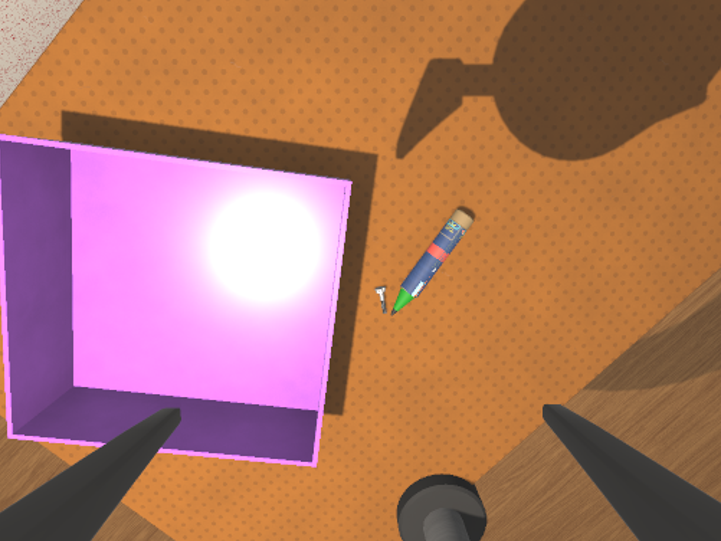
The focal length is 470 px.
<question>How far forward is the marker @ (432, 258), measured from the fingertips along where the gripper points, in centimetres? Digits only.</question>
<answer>29.1</answer>
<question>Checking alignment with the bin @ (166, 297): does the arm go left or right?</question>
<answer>left</answer>
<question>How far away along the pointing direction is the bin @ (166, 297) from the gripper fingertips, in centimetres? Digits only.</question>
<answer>30.1</answer>
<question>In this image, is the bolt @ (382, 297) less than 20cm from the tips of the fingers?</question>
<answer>Nope</answer>
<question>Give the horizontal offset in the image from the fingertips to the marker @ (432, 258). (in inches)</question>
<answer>right by 2.5</answer>
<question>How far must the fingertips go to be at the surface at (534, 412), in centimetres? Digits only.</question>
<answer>39.6</answer>
